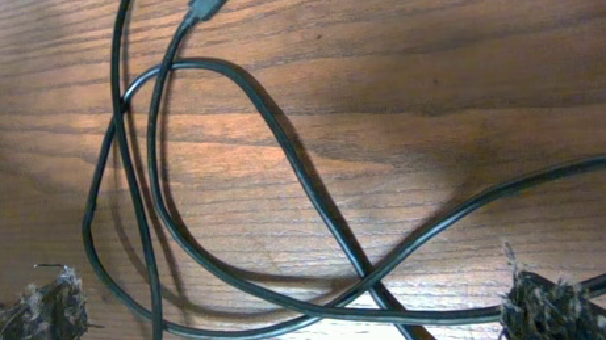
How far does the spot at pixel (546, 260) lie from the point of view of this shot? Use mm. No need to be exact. 155
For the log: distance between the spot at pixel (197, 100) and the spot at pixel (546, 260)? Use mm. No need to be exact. 163
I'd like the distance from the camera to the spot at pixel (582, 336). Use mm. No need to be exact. 73
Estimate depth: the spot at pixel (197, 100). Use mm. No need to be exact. 210
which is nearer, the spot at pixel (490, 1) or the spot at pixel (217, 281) spot at pixel (490, 1)
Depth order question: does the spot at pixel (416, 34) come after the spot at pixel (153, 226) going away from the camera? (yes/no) No
